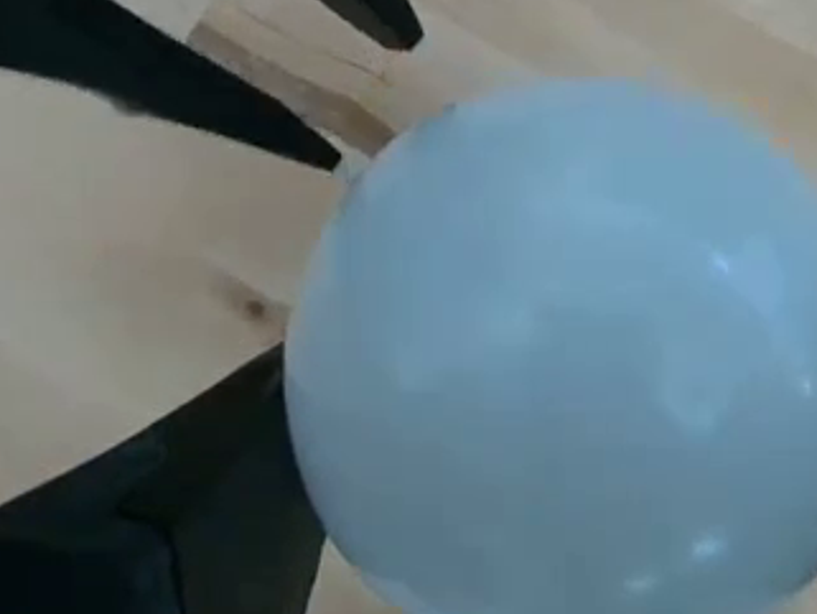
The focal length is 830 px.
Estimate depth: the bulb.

7.0 centimeters

